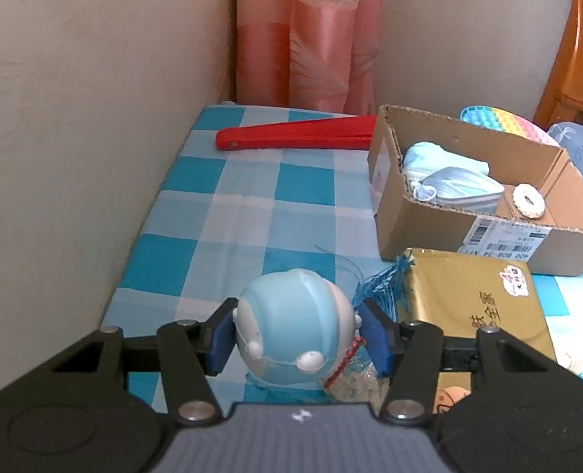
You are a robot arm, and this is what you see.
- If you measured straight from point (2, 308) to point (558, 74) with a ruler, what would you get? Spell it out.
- one hundred twenty-nine centimetres
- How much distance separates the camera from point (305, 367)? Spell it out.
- eleven centimetres
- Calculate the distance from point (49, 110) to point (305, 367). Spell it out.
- seventeen centimetres
